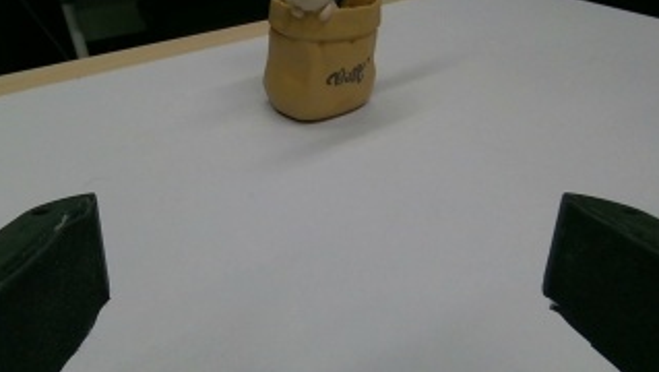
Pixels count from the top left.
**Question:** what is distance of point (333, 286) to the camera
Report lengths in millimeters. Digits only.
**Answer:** 209

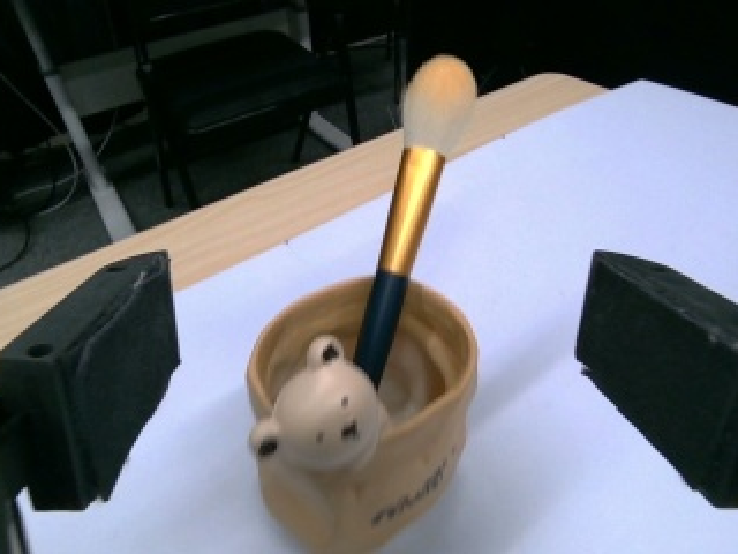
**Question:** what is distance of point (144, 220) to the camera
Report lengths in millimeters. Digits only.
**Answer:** 1407

